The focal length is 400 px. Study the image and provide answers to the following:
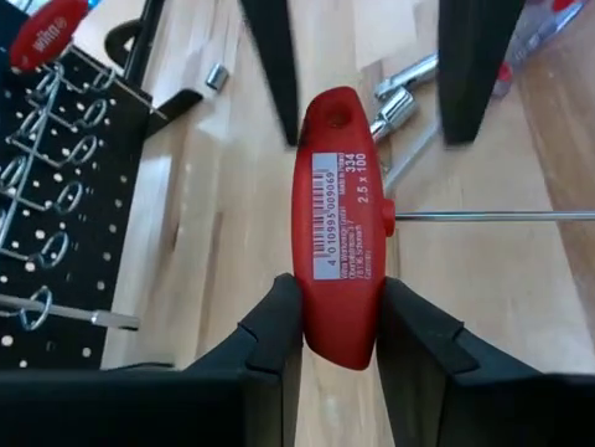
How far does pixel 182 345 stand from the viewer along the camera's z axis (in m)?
0.280

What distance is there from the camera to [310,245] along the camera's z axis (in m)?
0.102

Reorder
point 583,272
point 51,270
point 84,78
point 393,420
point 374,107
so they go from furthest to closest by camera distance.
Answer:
point 84,78
point 51,270
point 374,107
point 583,272
point 393,420

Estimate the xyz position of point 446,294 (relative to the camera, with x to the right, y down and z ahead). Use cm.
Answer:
(6.7, 3.2, 18.0)

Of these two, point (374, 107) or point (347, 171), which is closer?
point (347, 171)

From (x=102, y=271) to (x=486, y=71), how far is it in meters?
0.311

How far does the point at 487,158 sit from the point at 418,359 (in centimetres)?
15.2

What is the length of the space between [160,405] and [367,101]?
0.818 feet

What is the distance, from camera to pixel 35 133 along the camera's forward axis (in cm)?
31.5

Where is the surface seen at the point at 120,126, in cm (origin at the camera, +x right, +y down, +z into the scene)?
(-16.8, -9.3, 38.2)

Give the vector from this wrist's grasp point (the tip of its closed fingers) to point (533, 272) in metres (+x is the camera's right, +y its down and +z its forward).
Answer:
(0.085, 0.000, 0.052)

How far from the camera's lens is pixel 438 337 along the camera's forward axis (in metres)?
0.070

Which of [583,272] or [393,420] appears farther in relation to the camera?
[583,272]

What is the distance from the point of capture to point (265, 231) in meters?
0.272

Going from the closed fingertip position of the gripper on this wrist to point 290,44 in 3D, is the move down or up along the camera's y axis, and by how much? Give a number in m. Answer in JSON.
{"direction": "up", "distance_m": 0.063}

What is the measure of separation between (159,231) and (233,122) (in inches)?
4.62

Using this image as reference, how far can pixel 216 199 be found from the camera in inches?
12.72

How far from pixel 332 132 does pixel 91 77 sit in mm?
338

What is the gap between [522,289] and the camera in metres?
0.162

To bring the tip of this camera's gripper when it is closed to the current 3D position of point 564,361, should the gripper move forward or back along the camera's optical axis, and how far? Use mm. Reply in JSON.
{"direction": "forward", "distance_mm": 35}

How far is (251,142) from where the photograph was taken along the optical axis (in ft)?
1.059

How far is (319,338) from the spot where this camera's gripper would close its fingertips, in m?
0.016

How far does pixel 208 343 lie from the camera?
26.5cm

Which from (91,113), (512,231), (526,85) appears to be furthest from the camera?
(91,113)

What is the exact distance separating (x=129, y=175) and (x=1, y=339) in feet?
0.561

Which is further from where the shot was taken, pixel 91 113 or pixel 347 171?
pixel 91 113

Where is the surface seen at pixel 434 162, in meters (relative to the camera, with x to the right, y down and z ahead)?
(0.072, -0.032, 0.210)
